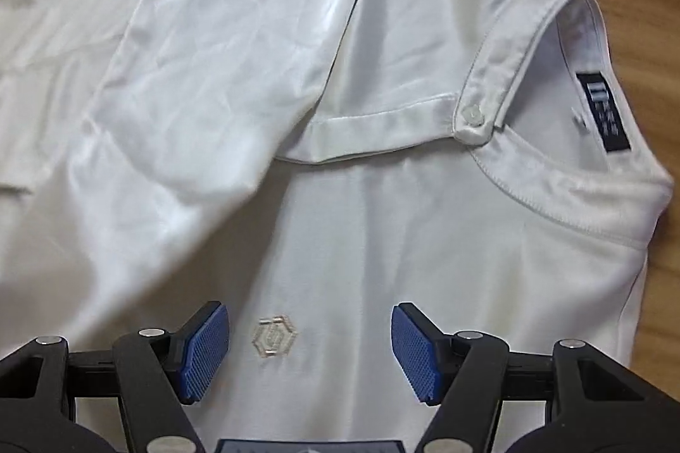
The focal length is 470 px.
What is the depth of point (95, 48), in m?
0.348
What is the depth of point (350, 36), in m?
0.290
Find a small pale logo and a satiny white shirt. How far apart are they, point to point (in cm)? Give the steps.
Small pale logo: at (275, 336), depth: about 22.4 cm
Satiny white shirt: at (320, 116), depth: about 26.8 cm
Offset in the image plane: about 11.7 cm
Depth offset = 26.8 - 22.4 = 4.4 cm
Total distance = sqrt(offset in the image plane^2 + depth offset^2) = sqrt(11.7^2 + 4.4^2) = 12.5 cm
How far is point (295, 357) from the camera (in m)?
0.218
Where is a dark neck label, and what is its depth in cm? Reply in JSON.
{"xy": [594, 85], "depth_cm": 24.3}
